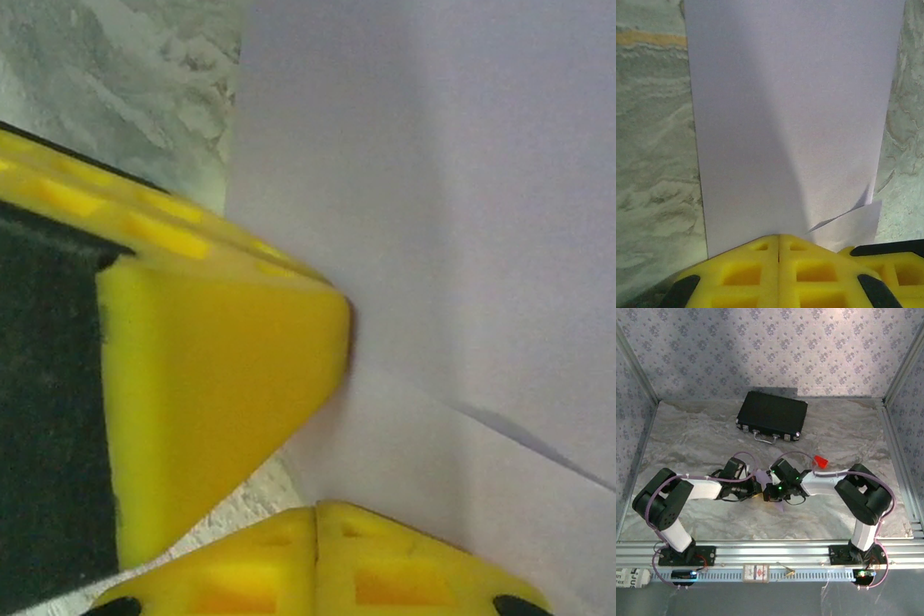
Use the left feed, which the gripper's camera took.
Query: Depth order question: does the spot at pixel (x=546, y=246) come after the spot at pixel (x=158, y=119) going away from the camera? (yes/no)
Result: No.
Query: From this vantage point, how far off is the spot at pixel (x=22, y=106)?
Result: 12.7 cm.
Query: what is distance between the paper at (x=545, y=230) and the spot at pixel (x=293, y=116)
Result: 4.0 cm.
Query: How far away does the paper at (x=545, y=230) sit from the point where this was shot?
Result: 6.6 cm.
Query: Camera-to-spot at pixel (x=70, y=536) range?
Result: 5.8 cm.
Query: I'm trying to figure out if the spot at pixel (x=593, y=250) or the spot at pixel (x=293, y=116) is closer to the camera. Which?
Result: The spot at pixel (x=593, y=250).
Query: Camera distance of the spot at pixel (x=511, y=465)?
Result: 7.4 cm.
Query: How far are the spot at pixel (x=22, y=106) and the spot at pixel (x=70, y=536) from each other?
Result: 10.4 cm.
